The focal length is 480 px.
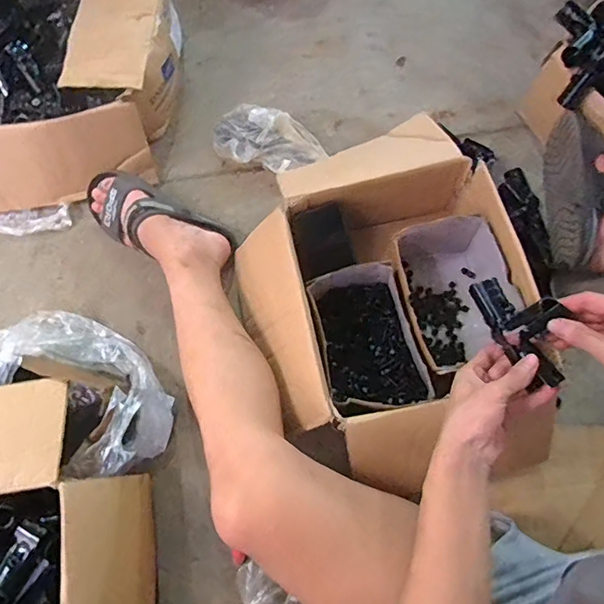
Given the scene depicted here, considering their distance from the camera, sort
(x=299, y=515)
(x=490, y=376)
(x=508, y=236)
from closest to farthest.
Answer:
(x=299, y=515) → (x=490, y=376) → (x=508, y=236)

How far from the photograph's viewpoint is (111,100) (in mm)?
757

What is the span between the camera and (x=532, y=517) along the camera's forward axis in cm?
64.1

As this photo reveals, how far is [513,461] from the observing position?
2.119ft

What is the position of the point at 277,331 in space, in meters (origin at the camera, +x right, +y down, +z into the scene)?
(-0.034, 0.040, 0.662)

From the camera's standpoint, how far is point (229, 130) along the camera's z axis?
0.85 meters

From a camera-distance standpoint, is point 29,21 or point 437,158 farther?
point 29,21

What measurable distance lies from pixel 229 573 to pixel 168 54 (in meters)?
0.82

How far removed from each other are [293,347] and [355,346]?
116 mm

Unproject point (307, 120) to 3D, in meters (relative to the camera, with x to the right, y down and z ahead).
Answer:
(0.011, -0.338, 0.890)

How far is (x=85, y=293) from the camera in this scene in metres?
0.79

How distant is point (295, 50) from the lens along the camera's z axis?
0.95 metres

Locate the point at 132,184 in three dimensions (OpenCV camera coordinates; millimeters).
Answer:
(-267, -185, 751)

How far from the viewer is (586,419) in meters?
0.68

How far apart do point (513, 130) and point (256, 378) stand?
0.64m

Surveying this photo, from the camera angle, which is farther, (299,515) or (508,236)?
(508,236)

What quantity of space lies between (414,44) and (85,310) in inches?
30.97

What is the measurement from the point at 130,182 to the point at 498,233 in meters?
0.56

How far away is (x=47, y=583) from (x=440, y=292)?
639mm

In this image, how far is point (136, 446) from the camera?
2.183 ft

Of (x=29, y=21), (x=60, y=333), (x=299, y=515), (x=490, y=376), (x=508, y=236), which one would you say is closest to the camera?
(x=299, y=515)

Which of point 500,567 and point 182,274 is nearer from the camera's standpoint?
point 500,567

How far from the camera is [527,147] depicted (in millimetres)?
824
